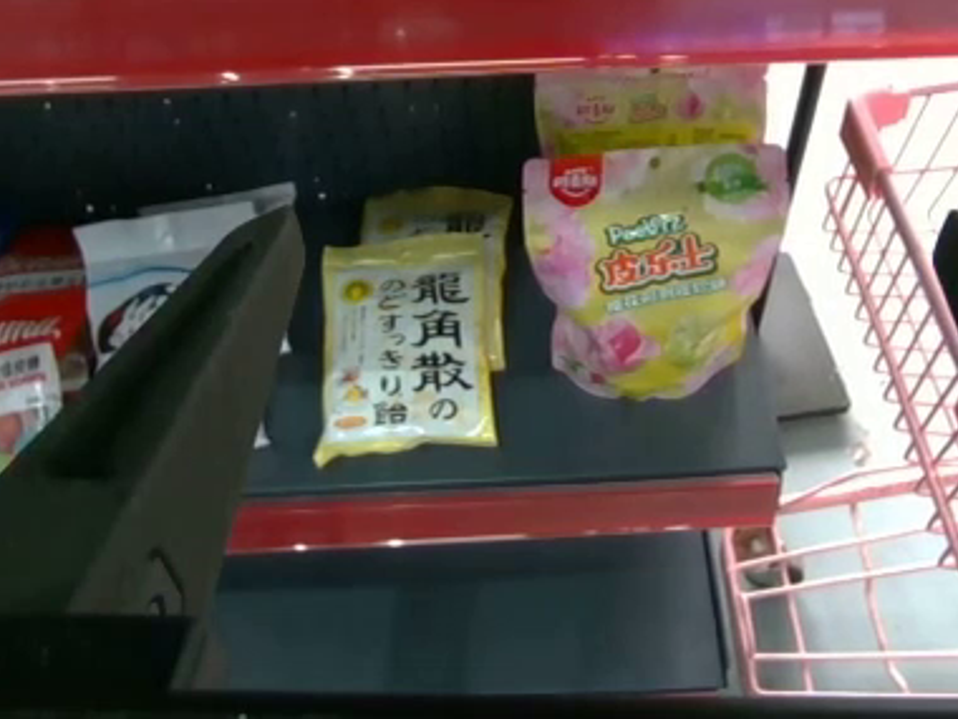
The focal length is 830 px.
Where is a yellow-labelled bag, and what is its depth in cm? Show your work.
Location: (407, 286)
Edge pixels: (325, 353), (482, 345)
Apparent span = √((482 − 325)² + (353 − 345)²) = 157 px
True span ≈ 12.1 cm
Depth = focal length × true span ÷ apparent span = 830 × 12.1 ÷ 157 = 64.0 cm
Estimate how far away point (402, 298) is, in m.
0.651
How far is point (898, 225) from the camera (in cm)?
48.4
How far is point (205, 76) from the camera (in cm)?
27.9
